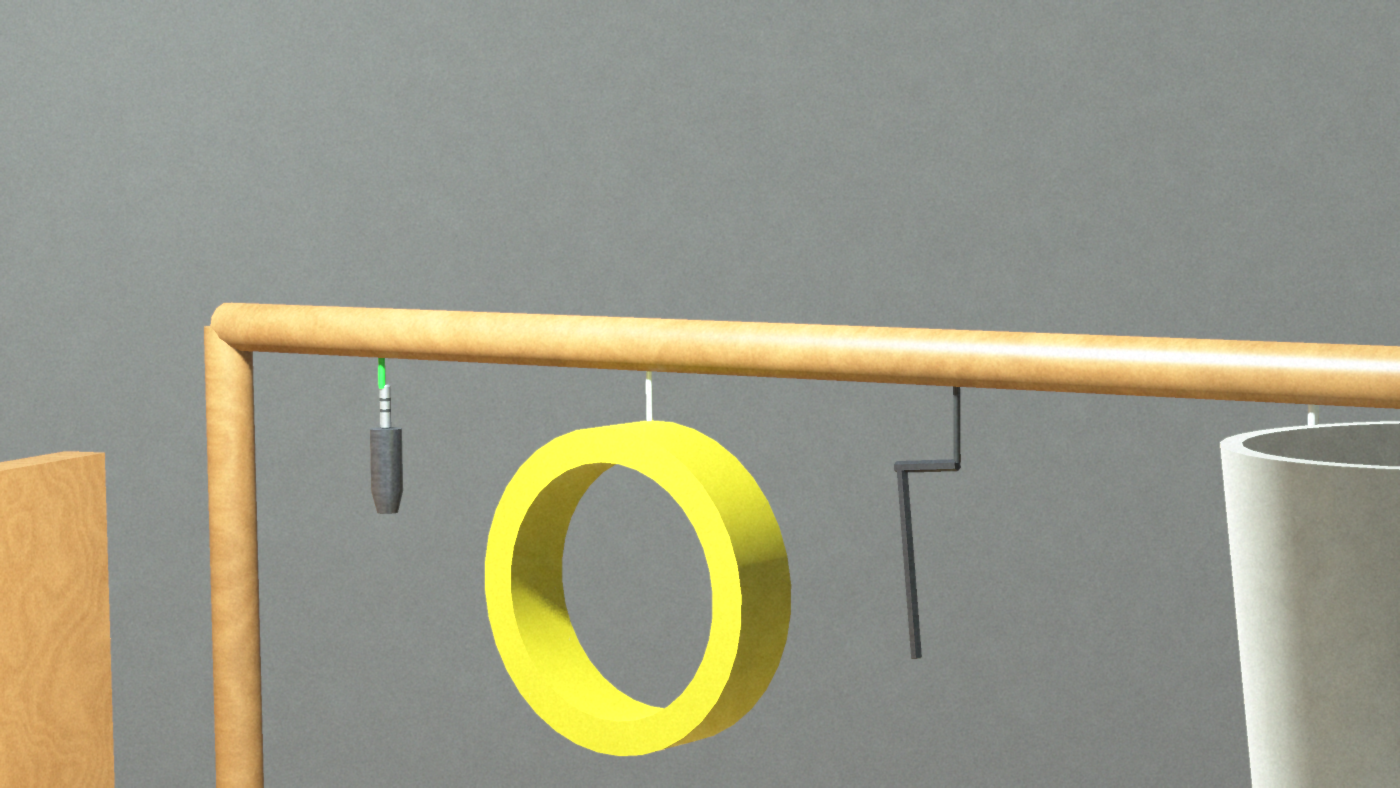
Query: I'm trying to tell which is farther from the camera, the hex key seen at x=908, y=538 or the spot at x=813, y=33.
Result: spot at x=813, y=33
Query: Give the depth of the spot at x=477, y=366 relative to the camera. Use centimeters.
Result: 397.9
Query: Is the plug seen at x=386, y=459 nearer to the point the photo was taken from than the spot at x=1352, y=470? Yes or no?
Result: No.
Query: When you look at this photo, can you tell me which of the two, the spot at x=512, y=358 or the spot at x=936, y=623, is positioned farther away from the camera that took it?
Result: spot at x=936, y=623
